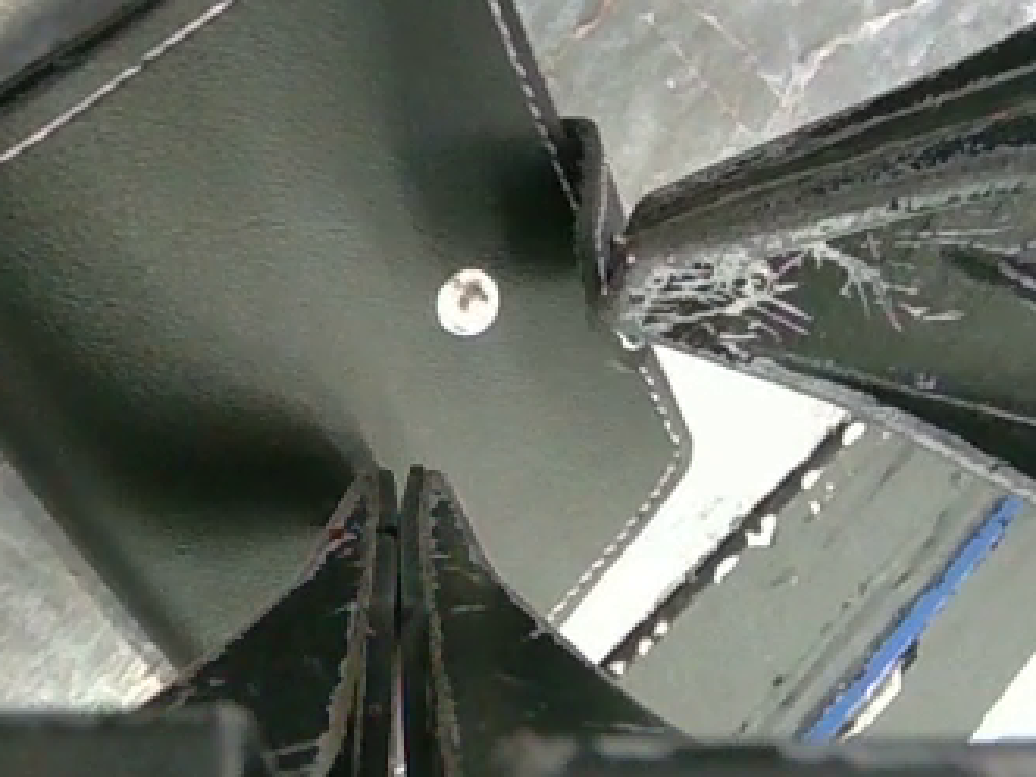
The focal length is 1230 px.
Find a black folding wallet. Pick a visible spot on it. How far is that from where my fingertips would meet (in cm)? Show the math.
Where the fingertips would meet: pixel (399, 510), depth ≈ 14.9 cm
Black folding wallet: pixel (186, 242), depth ≈ 13.1 cm
Ahead = object depth − fingertip depth = 13.1 − 14.9 = -1.8 cm
Right of the fingertips ≈ -2.2 cm
Down from the fingertips ≈ -3.1 cm
Straight-line distance = √(ahead² + right² + down²) = √((-1.8)² + (-2.2)² + (-3.1)²) = 4.2 cm
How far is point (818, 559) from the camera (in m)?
0.26
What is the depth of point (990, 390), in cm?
13.2
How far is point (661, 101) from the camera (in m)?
0.20
